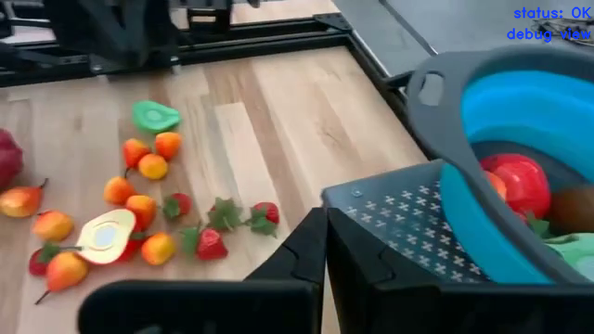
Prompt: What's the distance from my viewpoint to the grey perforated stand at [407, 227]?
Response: about 214 mm

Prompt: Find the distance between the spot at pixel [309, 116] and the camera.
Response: about 462 mm

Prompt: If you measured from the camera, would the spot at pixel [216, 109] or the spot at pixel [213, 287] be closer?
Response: the spot at pixel [213, 287]

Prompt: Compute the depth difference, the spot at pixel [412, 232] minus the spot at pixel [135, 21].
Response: about 34 mm

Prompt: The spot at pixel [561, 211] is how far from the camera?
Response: about 215 mm

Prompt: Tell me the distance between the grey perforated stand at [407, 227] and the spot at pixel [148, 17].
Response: about 238 mm

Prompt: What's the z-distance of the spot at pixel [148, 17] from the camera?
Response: about 214 mm

